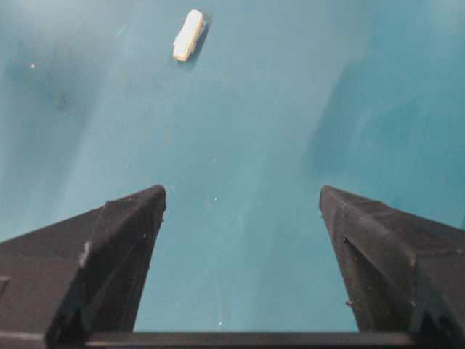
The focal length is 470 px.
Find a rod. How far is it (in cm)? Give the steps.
Location: (189, 34)
Edge pixels: (179, 31), (198, 40)
Apparent span = √((198 − 179)² + (40 − 31)²) = 21 px
Real span ≈ 1.1 cm
Distance = focal length × real span ÷ apparent span = 470 × 1.1 ÷ 21 = 24.6 cm
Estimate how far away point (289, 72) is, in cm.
25.4
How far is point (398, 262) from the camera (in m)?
0.09
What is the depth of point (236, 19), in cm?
25.5
